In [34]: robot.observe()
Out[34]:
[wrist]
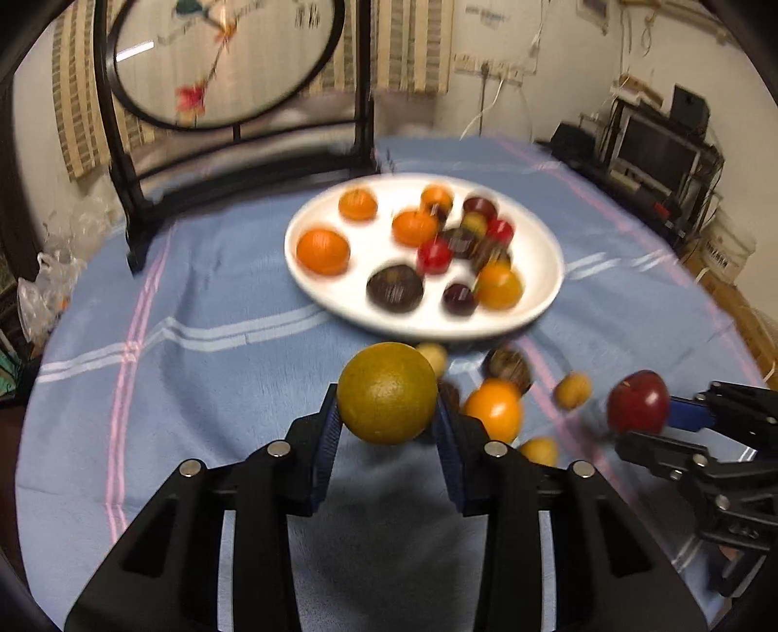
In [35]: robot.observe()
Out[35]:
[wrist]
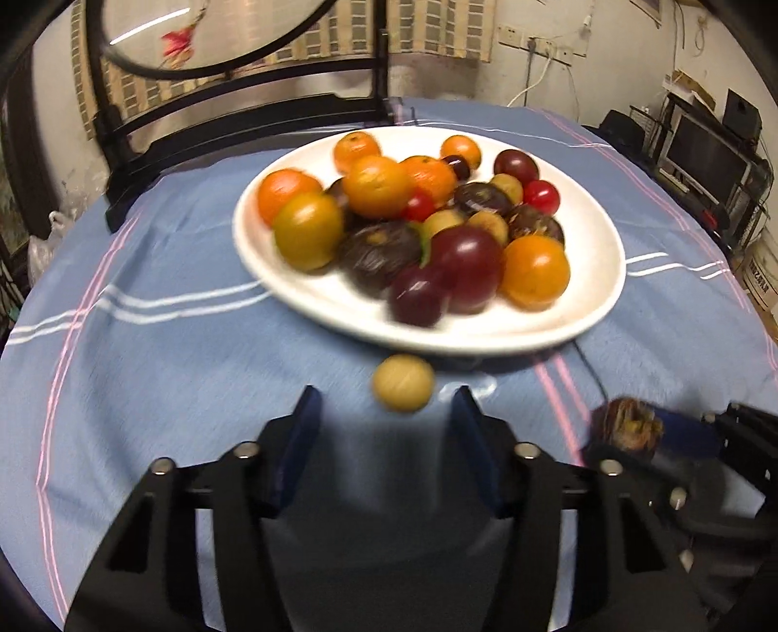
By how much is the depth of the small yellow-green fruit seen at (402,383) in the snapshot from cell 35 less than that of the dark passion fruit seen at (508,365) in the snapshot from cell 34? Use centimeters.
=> 7.3 cm
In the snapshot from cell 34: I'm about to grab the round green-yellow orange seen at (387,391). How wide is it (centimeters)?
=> ~3.6 cm
